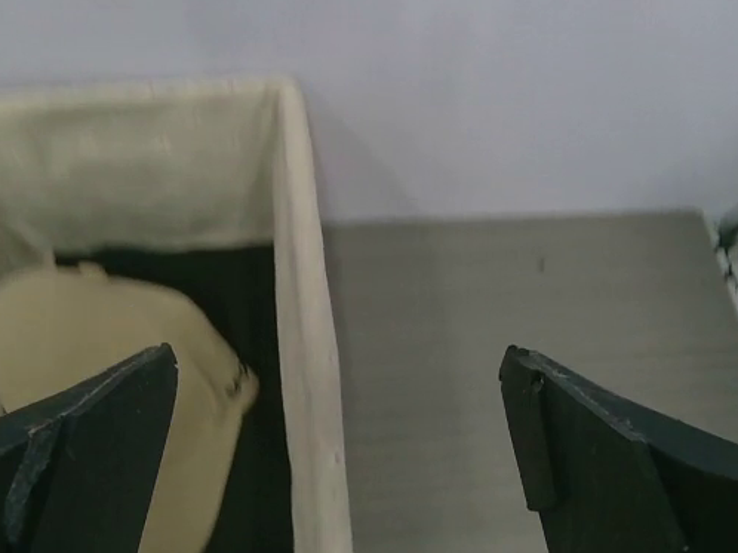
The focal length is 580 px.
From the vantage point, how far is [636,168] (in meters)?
0.499

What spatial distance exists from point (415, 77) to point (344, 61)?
48 millimetres

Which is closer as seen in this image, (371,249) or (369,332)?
(369,332)

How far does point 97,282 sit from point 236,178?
0.407ft

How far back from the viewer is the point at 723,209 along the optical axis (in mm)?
580

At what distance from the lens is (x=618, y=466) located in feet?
0.291

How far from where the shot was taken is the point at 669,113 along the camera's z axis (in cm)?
43.2

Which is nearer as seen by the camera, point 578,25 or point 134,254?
point 578,25

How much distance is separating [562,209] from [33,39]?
44.3 cm

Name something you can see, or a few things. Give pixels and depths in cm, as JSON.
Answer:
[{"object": "lined wicker basket", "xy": [311, 384], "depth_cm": 27.7}, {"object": "cap", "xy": [82, 340], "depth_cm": 33.9}]

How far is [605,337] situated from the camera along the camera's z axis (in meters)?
0.505

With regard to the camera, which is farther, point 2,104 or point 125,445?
point 2,104

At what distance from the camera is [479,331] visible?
497 mm

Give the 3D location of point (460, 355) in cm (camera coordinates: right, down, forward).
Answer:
(7.6, 6.6, 48.6)

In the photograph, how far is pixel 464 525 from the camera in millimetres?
424

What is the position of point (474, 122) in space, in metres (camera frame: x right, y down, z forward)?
(0.076, -0.110, 0.422)

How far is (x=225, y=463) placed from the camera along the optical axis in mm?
398

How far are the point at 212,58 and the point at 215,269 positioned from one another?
0.616 ft
